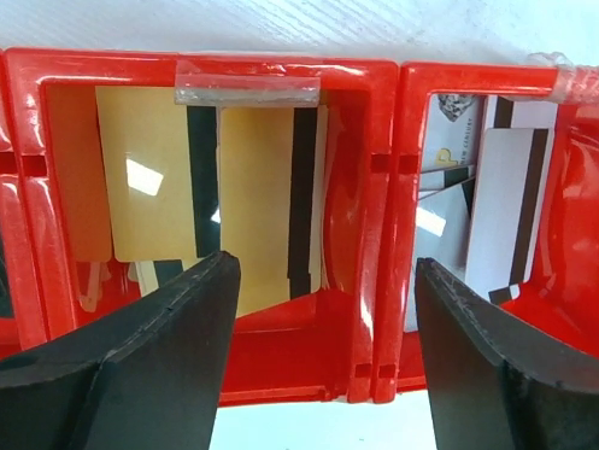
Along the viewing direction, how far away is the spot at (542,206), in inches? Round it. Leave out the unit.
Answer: 11
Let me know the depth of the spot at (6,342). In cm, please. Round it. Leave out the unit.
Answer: 27
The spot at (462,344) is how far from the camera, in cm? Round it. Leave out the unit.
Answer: 9
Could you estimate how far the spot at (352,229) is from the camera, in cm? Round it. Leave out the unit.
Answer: 20
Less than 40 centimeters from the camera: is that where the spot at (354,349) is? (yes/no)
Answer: yes
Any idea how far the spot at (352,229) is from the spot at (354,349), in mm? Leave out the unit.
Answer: 49
